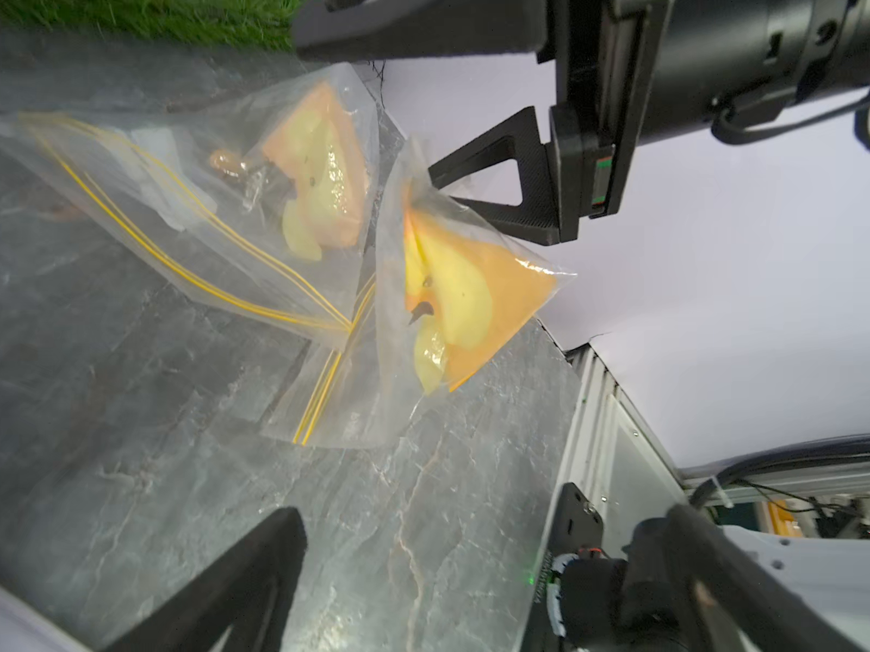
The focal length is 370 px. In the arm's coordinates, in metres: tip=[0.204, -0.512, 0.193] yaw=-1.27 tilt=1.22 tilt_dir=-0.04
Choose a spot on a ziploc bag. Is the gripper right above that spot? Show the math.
Ziploc bag: at (457, 286)
Where the gripper would land: (266, 565)
Offset right in the image ≈ 0.008 m
Offset up in the image ≈ 0.095 m
Image right, in the arm's axes = (cos(yaw), sin(yaw)) = (cos(-1.27), sin(-1.27)) = (0.296, -0.955)
Image up, in the arm's axes = (-sin(yaw), cos(yaw)) = (0.955, 0.296)
Move = offset right * image right + offset up * image up = 0.008 * (0.296, -0.955) + 0.095 * (0.955, 0.296) = (0.093, 0.020) m
New position = tip + move = (0.204, -0.512) + (0.093, 0.020) = (0.297, -0.492) m
Length of the move = sqrt(0.093^2 + 0.020^2) = 0.095 m
Lined up (within 0.02 m)? 0.095 >= 0.02, so no
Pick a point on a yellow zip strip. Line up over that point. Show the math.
Yellow zip strip: at (73, 123)
Where the gripper would land: (266, 565)
Offset right in the image ≈ -0.171 m
Offset up in the image ≈ 0.195 m
Image right, in the arm's axes = (cos(yaw), sin(yaw)) = (cos(-1.27), sin(-1.27)) = (0.296, -0.955)
Image up, in the arm's axes = (-sin(yaw), cos(yaw)) = (0.955, 0.296)
Move = offset right * image right + offset up * image up = -0.171 * (0.296, -0.955) + 0.195 * (0.955, 0.296) = (0.136, 0.221) m
New position = tip + move = (0.204, -0.512) + (0.136, 0.221) = (0.340, -0.291) m
Length of the move = sqrt(0.136^2 + 0.221^2) = 0.259 m
Already lined up (within 0.02 m)? 0.259 >= 0.02, so no
